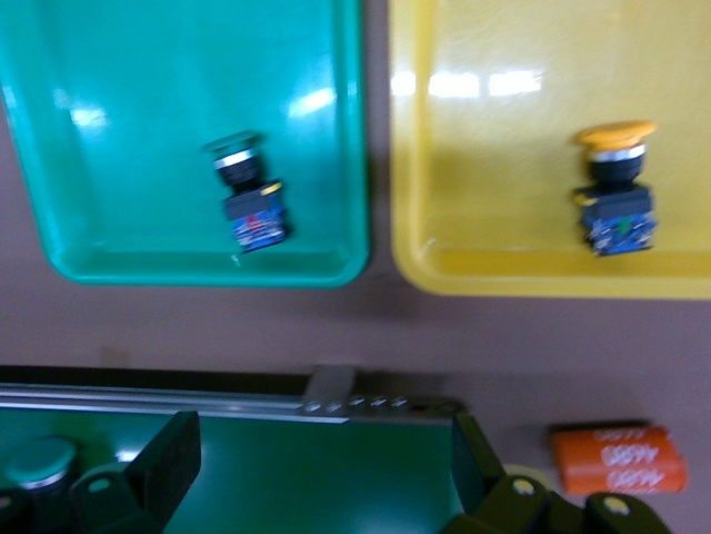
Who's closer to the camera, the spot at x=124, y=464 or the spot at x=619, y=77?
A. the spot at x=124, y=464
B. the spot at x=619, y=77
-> B
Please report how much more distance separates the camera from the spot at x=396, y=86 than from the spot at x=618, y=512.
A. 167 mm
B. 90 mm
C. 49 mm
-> A
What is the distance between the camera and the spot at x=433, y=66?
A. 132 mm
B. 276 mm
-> B
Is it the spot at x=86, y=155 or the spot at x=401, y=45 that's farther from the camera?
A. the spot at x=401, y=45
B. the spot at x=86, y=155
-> B
